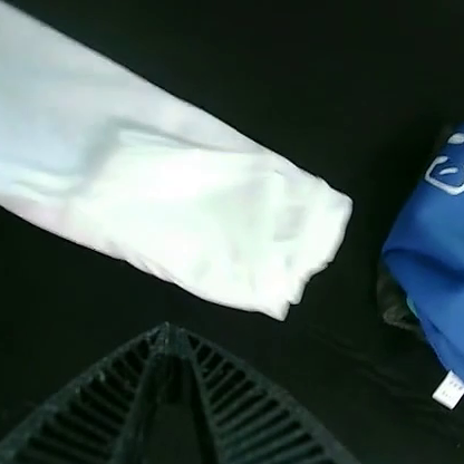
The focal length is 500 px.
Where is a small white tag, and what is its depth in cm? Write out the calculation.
Pixel: (452, 387)
Edges: (442, 403), (459, 379)
Size in the image = √((459 − 442)² + (403 − 379)²) = 29 px
Real size ≈ 1.7 cm
Depth = focal length × real size / size in the image = 500 × 1.7 / 29 = 29.3 cm
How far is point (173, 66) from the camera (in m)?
0.333
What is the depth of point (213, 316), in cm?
32.3
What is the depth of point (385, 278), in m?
0.339
